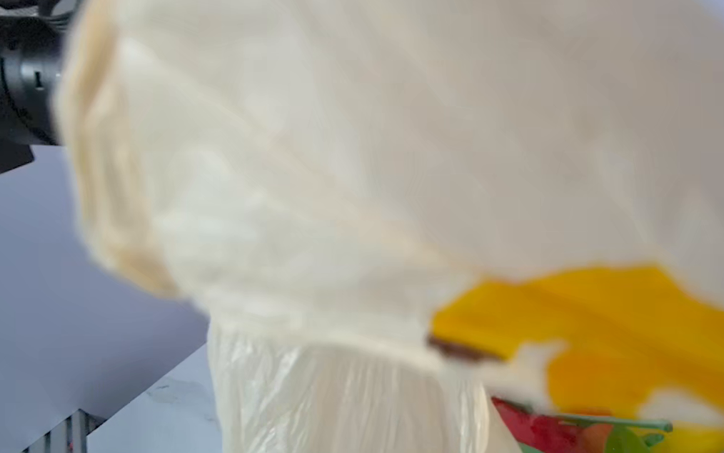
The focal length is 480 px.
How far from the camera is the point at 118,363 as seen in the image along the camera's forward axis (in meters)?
0.67

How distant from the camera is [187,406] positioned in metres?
0.58

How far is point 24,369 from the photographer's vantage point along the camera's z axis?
0.63 m

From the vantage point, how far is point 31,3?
0.26 m

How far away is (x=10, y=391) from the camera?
62.9 centimetres

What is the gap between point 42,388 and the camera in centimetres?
64.3

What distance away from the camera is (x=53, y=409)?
2.155ft

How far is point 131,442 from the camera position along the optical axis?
0.57m

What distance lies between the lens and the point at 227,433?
0.15 meters
